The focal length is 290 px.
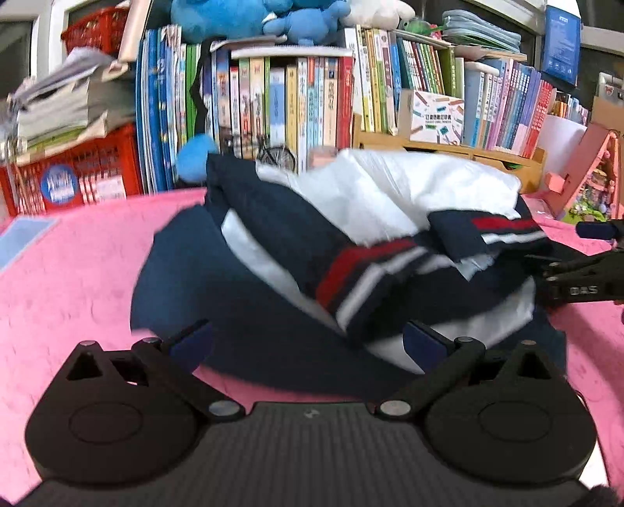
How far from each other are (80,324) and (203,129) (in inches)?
13.32

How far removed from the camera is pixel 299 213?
205mm

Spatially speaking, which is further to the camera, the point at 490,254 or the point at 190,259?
the point at 490,254

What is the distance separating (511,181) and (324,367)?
0.293 meters

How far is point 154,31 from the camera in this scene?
294mm

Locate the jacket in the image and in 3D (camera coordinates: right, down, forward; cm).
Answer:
(296,242), at (-1.0, -0.8, 19.4)

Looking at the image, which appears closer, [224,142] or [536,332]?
[536,332]

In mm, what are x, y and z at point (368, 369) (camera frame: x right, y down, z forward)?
(33, 66, 156)

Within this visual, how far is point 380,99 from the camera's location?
0.480m

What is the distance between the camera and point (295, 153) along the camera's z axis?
491mm

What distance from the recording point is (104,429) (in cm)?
4.4

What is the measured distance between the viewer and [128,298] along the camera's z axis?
235mm

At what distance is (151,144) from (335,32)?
359 millimetres

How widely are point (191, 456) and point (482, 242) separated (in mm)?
271

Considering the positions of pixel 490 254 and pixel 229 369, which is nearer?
pixel 229 369

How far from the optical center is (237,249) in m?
0.237

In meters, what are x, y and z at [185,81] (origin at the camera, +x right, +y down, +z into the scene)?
(-0.194, -0.265, 0.363)

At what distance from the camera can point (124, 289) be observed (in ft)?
0.800

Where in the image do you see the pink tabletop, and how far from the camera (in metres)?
[78,265], 0.268 metres
